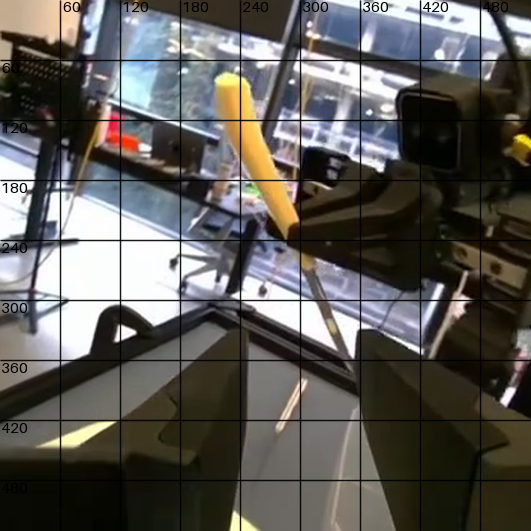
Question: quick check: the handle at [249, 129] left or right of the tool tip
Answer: Left.

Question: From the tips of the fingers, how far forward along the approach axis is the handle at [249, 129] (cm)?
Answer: 12.1 cm.

